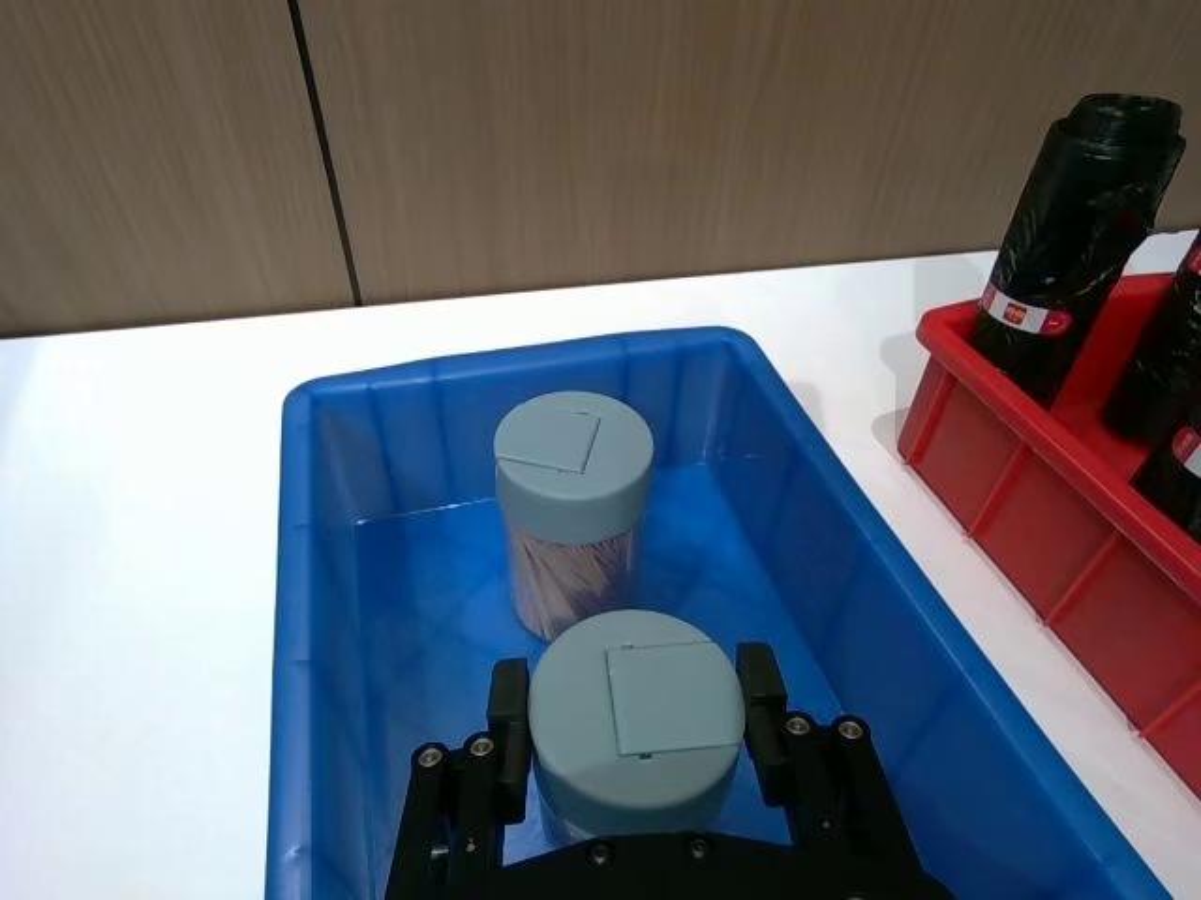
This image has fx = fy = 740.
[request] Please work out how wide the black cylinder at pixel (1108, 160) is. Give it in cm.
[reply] 4 cm
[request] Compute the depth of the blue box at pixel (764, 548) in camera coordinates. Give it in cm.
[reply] 29 cm
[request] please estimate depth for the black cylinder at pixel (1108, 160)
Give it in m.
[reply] 0.24 m
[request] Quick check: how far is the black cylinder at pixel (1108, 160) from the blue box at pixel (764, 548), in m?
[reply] 0.18 m
